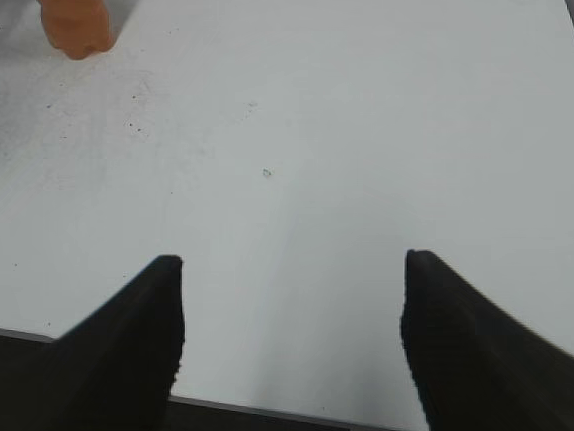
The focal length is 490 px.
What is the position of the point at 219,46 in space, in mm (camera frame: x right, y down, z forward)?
(-70, -174, 501)

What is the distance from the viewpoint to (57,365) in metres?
0.077

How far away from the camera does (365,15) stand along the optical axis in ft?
1.776

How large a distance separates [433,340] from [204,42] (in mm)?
466

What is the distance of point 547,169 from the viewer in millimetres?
428

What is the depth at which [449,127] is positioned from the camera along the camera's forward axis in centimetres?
45.2

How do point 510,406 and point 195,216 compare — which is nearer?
point 510,406

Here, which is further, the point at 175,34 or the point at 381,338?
the point at 175,34

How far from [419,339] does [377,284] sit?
0.843 ft

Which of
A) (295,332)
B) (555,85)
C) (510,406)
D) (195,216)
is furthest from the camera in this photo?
(555,85)

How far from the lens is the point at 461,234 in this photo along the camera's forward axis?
38.8 cm

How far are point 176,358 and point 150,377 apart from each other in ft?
0.057

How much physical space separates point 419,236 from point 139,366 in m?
0.322

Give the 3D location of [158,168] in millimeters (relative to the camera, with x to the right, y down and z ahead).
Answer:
(-107, -39, 412)

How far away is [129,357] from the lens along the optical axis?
0.287 feet

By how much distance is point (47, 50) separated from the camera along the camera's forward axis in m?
0.485

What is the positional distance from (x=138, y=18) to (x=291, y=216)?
295mm

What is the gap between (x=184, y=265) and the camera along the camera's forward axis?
0.365 metres

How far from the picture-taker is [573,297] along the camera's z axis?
363mm

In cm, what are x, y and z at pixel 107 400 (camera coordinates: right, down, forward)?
(-2.7, 2.8, 7.8)

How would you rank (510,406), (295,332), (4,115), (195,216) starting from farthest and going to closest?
(4,115) > (195,216) > (295,332) > (510,406)

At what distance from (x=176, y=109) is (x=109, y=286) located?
17.7 cm

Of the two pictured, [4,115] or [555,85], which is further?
[555,85]
